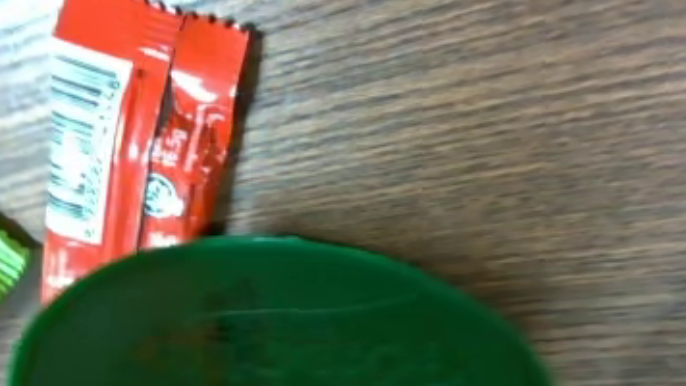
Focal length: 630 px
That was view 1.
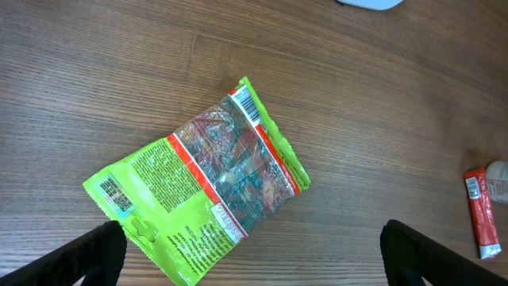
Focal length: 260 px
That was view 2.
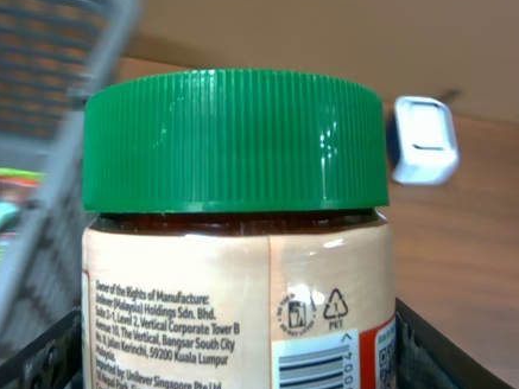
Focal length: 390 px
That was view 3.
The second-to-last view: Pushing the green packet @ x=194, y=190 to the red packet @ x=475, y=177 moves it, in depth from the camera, farther
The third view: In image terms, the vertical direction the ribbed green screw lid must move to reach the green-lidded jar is down.
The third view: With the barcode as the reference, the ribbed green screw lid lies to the left in the picture.
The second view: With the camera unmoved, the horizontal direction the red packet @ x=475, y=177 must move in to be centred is left.
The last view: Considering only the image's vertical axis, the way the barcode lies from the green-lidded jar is down.
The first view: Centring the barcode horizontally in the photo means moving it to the right.
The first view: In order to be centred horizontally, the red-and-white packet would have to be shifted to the right.
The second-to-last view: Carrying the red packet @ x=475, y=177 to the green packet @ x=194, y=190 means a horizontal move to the left in the frame.
